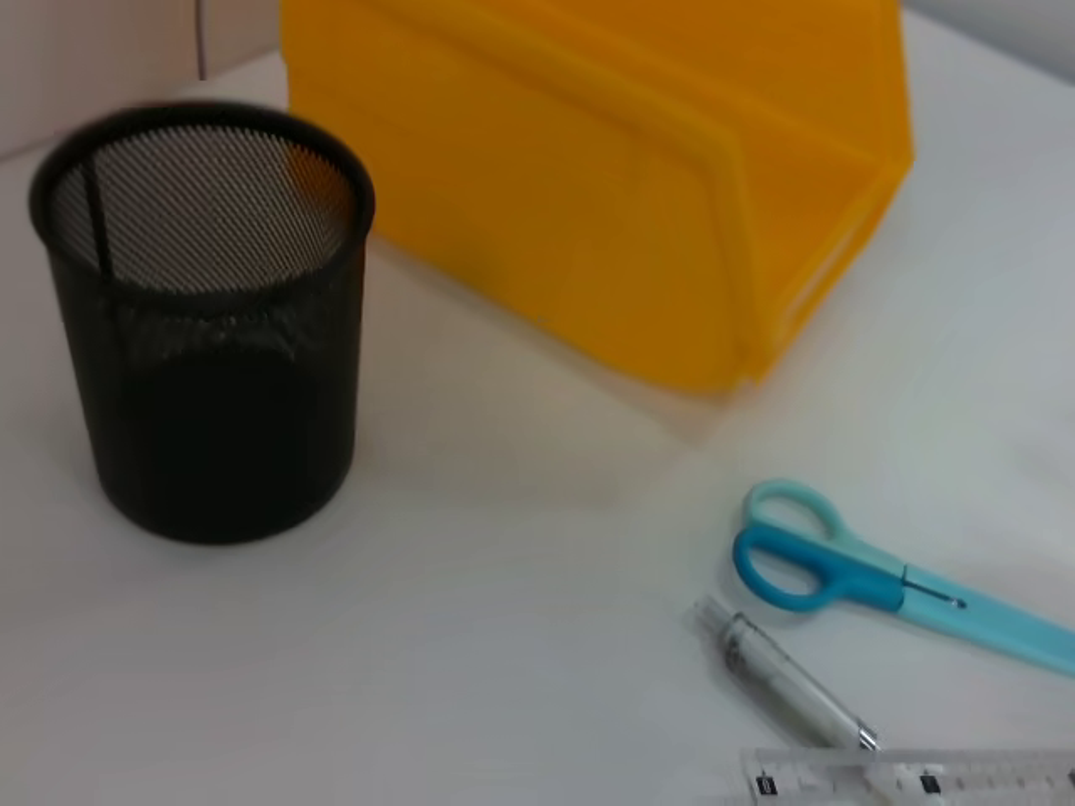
The length of the pen holder seen at column 202, row 319 is about 127 mm.
The estimated width of the pen holder seen at column 202, row 319 is 79 mm.
The pen holder seen at column 202, row 319 sits 241 mm from the camera.
